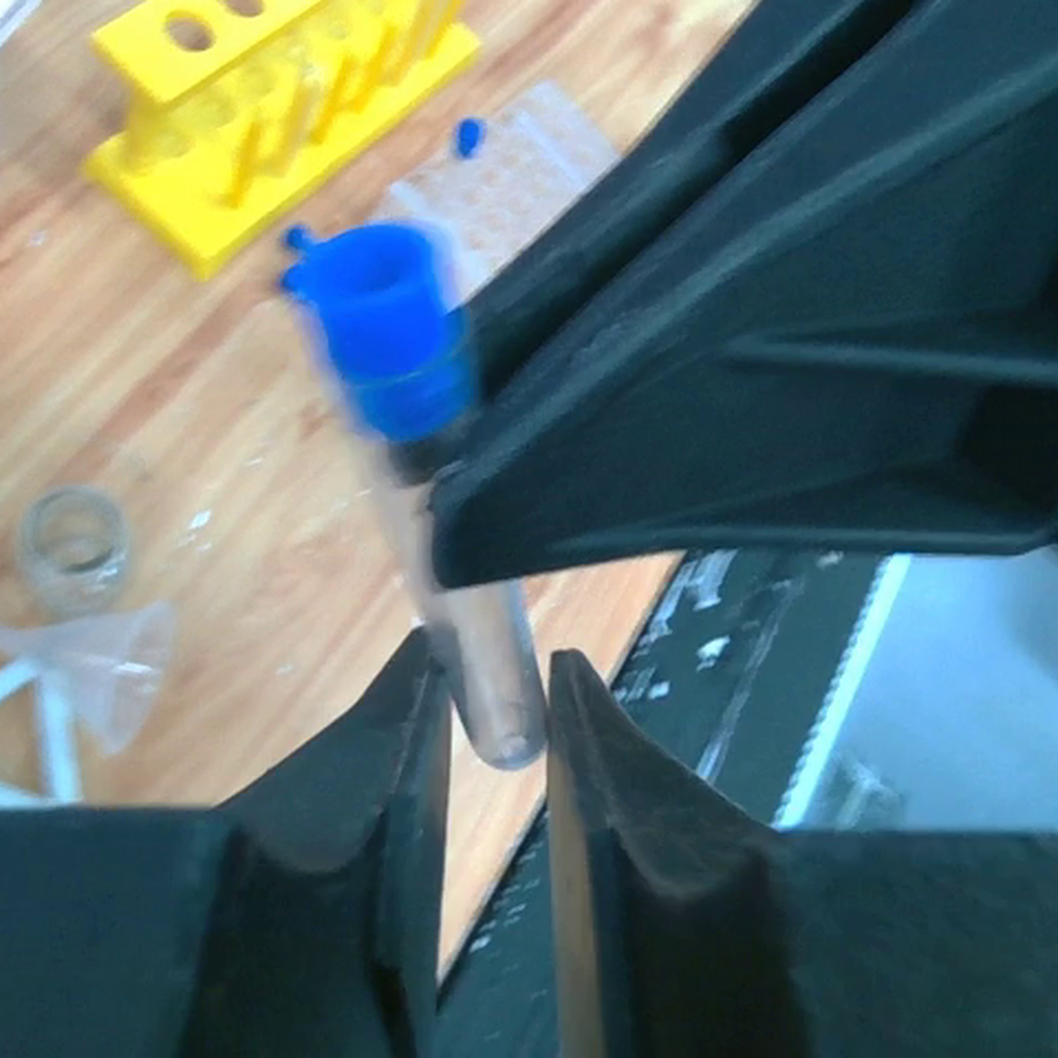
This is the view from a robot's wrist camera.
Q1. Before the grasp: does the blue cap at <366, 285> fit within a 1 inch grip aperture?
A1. yes

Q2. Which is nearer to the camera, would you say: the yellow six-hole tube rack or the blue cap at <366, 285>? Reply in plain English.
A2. The blue cap is the nearer one.

